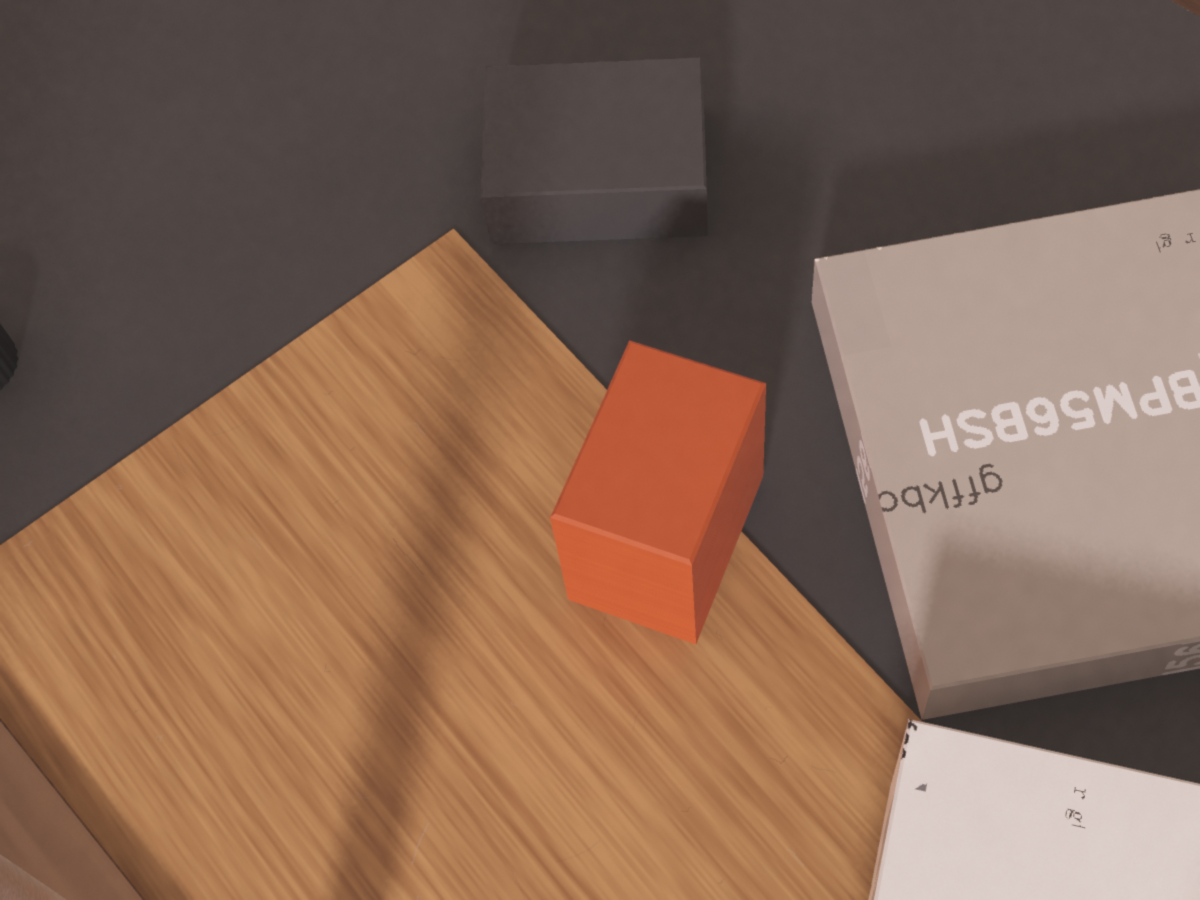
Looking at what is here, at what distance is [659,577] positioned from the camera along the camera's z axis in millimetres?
477

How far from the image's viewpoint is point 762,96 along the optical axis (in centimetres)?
60.1

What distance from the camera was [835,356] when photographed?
53.5 cm

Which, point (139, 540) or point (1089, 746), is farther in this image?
point (139, 540)

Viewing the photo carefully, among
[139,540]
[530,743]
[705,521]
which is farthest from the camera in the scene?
[139,540]

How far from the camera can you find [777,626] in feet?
1.687

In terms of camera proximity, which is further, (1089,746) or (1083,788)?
(1089,746)

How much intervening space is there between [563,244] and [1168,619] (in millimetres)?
222

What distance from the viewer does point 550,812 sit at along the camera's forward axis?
494 millimetres

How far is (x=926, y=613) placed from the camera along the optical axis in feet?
1.595

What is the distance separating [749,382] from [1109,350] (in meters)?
0.113

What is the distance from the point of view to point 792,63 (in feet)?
1.990

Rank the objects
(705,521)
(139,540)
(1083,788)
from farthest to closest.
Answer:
1. (139,540)
2. (705,521)
3. (1083,788)

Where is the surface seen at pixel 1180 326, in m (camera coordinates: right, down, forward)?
(0.169, -0.036, 0.521)

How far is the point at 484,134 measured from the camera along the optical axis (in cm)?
56.7

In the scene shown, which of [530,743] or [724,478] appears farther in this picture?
[530,743]

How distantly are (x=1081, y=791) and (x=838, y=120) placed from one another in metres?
0.256

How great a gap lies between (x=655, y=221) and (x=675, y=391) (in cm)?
10.3

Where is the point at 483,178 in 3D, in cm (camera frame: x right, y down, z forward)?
(-3.6, -8.5, 56.0)

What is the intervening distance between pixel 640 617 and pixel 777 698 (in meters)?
0.045

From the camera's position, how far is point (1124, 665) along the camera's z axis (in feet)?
1.597

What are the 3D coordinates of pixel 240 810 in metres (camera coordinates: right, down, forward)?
(-0.100, 0.101, 0.500)

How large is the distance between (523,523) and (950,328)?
13.8cm
